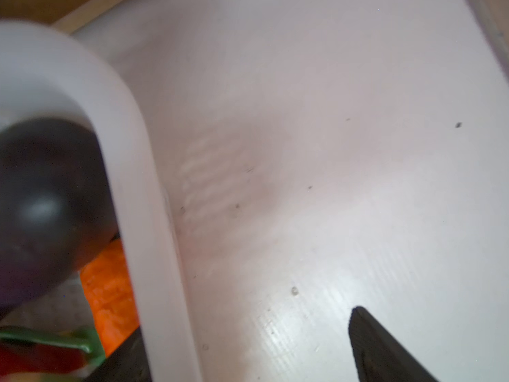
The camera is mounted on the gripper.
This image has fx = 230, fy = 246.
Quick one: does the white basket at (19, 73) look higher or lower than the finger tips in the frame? higher
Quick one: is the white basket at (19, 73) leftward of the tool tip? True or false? true
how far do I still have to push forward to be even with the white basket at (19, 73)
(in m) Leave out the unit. 0.011
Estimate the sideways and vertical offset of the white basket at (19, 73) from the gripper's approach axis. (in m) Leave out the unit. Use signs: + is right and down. -0.067, -0.086
